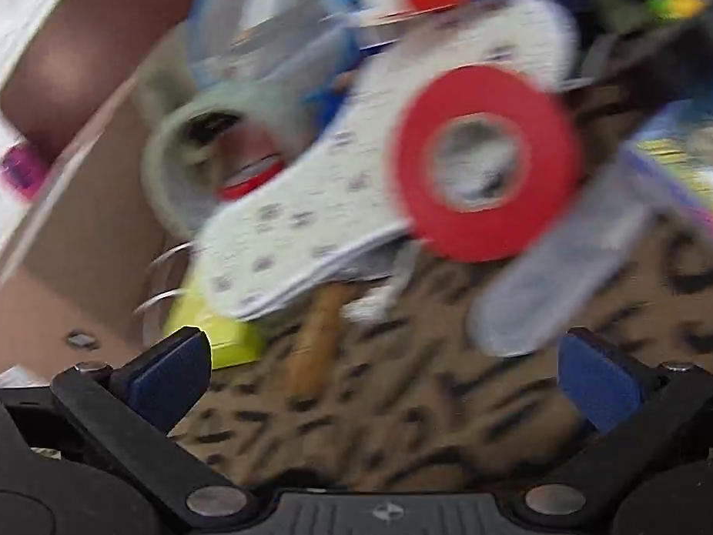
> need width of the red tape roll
Approx. 6.9 cm
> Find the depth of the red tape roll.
Approx. 20.6 cm
